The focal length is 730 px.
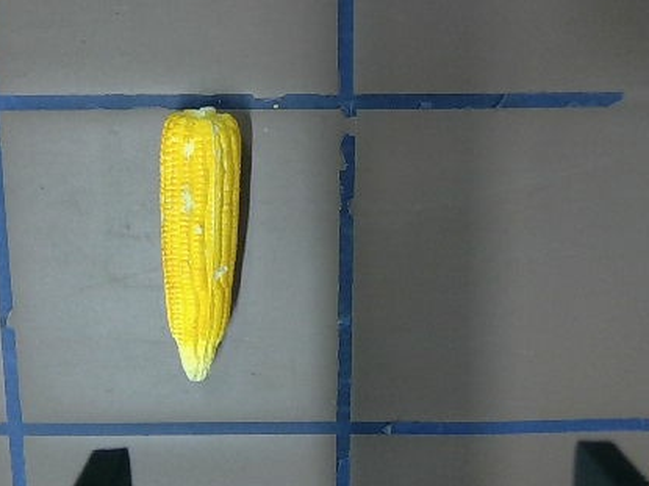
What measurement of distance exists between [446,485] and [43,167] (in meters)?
0.373

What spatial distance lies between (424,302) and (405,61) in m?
0.169

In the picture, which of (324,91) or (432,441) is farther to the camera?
(432,441)

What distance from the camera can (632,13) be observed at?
1.563 ft

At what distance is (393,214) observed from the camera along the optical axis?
0.504 metres

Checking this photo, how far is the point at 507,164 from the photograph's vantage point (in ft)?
1.636

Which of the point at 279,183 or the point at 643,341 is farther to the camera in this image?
the point at 643,341

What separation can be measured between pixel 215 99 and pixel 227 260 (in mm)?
108

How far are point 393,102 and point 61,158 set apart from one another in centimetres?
22.7

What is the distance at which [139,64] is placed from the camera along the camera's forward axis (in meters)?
0.469

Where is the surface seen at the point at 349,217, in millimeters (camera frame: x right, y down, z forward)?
(17, -17, 503)

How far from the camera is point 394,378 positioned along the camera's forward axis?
1.756 feet

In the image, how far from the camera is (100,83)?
47.1 centimetres

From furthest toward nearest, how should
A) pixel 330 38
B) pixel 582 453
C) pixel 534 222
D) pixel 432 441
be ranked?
pixel 432 441, pixel 534 222, pixel 330 38, pixel 582 453

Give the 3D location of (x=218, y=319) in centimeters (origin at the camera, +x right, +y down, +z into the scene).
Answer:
(-7.0, 5.0, 47.7)

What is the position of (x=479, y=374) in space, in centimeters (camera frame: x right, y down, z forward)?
(11.2, 9.5, 53.7)

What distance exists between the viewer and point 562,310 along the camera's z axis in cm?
52.8

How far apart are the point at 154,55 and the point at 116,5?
3.9 centimetres

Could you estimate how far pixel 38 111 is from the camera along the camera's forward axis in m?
0.474

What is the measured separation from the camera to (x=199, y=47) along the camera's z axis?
0.468m

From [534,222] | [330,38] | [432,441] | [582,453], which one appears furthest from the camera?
[432,441]

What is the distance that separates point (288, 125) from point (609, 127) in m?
0.216
